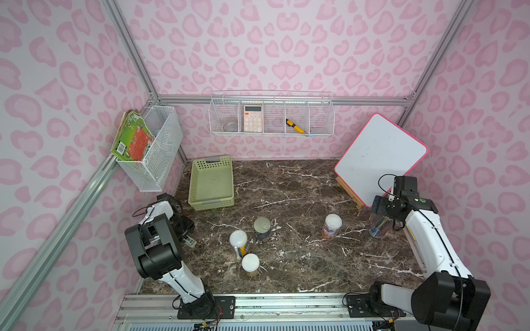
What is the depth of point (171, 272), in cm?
51.1
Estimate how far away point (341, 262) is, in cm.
85.5
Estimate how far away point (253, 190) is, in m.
1.09
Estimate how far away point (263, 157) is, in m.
1.27
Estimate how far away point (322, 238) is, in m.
0.92
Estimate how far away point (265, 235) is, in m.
0.86
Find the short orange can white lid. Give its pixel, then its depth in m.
(250, 261), 0.787 m
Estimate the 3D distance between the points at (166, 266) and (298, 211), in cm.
64.5
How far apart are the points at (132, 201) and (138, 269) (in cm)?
47.1
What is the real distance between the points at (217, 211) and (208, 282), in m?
0.31
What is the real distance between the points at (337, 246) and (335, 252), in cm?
3.0
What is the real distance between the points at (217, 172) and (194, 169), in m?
0.12
